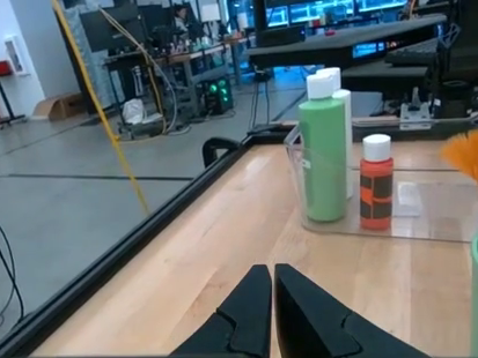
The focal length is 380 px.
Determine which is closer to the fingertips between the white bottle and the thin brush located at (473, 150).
the thin brush
